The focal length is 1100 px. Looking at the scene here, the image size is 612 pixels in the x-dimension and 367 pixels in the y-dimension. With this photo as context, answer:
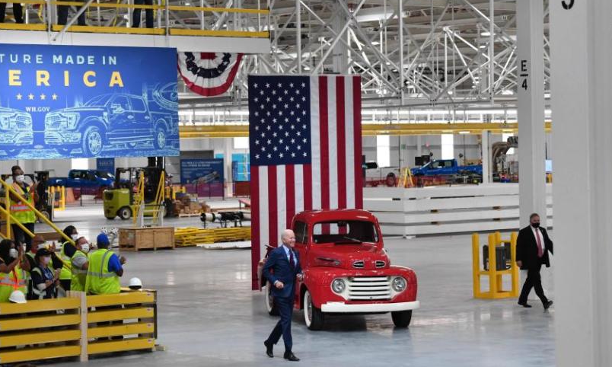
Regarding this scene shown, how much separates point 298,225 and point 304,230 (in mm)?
360

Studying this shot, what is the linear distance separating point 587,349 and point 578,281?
1.97 feet

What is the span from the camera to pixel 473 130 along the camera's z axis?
4909cm

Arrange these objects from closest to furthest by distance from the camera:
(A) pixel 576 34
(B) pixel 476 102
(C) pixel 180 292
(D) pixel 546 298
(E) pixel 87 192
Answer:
1. (A) pixel 576 34
2. (D) pixel 546 298
3. (C) pixel 180 292
4. (B) pixel 476 102
5. (E) pixel 87 192

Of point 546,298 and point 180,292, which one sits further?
point 180,292

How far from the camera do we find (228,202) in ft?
204

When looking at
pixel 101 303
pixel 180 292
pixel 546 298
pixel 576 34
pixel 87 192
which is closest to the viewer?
pixel 576 34

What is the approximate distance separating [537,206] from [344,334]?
5145mm

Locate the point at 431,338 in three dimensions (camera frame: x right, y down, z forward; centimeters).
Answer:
(190, 236, 1673)

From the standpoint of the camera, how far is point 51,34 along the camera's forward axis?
63.6 feet

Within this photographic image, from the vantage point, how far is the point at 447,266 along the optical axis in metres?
27.2

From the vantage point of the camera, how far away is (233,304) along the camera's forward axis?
21.1m

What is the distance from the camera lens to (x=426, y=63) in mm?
43270

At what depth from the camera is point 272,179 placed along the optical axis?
74.0ft

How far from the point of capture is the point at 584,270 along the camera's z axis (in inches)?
387

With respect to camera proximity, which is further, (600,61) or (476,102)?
(476,102)

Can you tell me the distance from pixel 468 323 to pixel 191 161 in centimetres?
5061

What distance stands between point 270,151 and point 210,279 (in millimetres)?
4416

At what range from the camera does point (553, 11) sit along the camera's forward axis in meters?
9.90

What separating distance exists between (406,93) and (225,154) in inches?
1086

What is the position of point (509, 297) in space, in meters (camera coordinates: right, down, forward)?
(3.94, 2.20, 21.28)

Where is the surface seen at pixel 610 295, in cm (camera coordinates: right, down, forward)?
(272, 100, 985)

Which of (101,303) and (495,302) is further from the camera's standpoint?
(495,302)
